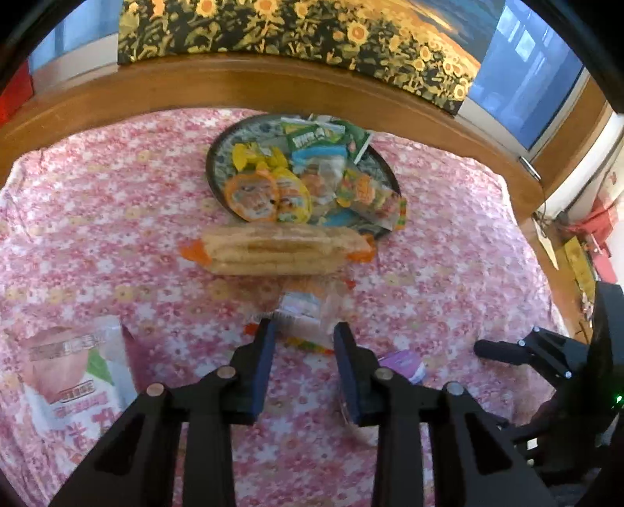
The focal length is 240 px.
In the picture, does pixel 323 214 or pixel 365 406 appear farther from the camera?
pixel 323 214

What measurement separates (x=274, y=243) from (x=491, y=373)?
0.711ft

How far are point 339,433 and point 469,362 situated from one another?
12.8 cm

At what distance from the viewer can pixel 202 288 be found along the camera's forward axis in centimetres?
13.0

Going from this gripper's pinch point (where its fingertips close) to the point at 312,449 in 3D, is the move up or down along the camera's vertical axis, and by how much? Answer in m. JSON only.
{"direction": "down", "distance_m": 0.064}

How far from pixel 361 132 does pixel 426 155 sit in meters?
0.135

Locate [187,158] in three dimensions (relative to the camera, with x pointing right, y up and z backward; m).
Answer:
(-0.099, 0.092, -0.174)

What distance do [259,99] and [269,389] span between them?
0.256m

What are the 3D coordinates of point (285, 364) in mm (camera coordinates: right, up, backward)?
(-9, -54, -122)

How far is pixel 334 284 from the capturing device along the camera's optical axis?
13.6 centimetres

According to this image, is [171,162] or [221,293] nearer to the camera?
[221,293]

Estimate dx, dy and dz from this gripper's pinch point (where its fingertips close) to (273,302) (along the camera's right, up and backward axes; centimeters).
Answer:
(-1.6, 1.3, -0.7)

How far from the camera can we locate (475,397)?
0.133m

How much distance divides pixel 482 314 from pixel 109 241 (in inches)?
12.62

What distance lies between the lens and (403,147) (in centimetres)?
26.2

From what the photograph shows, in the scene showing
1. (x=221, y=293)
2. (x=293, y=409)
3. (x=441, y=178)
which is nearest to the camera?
(x=293, y=409)

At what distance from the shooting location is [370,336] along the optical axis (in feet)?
0.467

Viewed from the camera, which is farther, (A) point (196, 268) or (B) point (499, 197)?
(B) point (499, 197)

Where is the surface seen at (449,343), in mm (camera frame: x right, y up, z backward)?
(116, -61, -155)

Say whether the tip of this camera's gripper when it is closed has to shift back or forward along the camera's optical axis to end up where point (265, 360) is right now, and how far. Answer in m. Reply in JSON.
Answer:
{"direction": "back", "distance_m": 0.037}

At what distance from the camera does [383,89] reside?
218mm

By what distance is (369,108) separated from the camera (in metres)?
0.231

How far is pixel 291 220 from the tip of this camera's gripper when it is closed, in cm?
7.1

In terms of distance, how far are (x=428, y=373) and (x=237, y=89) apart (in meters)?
0.301

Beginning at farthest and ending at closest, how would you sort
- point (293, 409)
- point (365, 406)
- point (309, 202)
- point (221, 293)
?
point (309, 202) → point (221, 293) → point (293, 409) → point (365, 406)

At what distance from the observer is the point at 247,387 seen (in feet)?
0.235

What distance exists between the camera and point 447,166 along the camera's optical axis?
0.288 m
